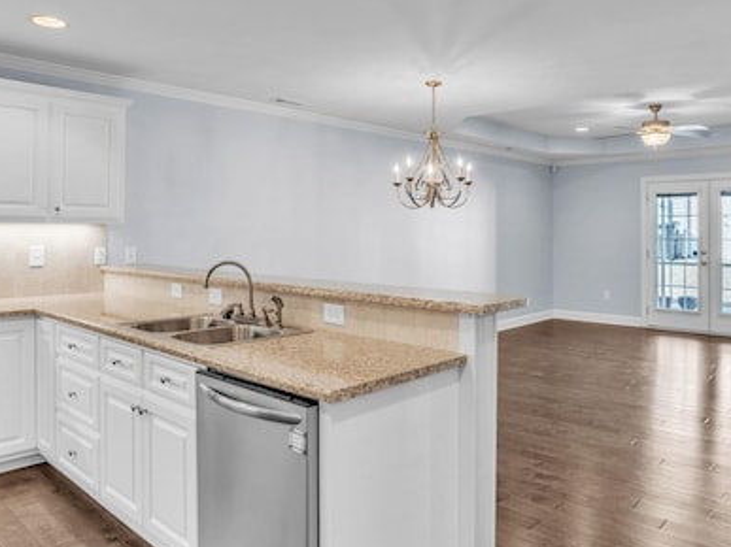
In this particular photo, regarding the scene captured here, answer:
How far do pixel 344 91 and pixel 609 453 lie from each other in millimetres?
3257

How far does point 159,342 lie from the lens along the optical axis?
2542 mm

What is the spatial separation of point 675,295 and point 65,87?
7413 millimetres

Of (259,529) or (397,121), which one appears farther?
(397,121)

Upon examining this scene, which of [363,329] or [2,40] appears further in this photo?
[2,40]

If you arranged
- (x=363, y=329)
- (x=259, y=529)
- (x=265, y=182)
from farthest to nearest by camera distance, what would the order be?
(x=265, y=182)
(x=363, y=329)
(x=259, y=529)

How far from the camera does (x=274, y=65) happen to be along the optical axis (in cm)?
419

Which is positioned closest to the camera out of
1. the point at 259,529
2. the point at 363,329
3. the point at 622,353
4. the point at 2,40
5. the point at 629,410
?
the point at 259,529

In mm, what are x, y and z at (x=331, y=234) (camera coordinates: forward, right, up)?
(6101, -323, 387)

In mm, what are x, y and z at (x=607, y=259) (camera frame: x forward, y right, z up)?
(8671, 3453, 207)

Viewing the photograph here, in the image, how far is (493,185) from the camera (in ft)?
26.5

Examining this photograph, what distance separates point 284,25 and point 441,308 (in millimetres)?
2031

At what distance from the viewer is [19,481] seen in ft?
11.6

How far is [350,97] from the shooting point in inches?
202

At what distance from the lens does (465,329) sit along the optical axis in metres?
2.24

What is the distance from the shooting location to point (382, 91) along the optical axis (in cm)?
492

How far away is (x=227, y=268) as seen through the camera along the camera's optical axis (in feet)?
16.0

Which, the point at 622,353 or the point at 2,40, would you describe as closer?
the point at 2,40

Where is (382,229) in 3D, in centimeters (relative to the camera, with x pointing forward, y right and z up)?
(666, 19, 49)

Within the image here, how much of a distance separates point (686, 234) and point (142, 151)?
22.1ft

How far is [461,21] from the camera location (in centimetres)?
325

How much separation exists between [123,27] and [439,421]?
2776 mm

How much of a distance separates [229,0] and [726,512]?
348 cm
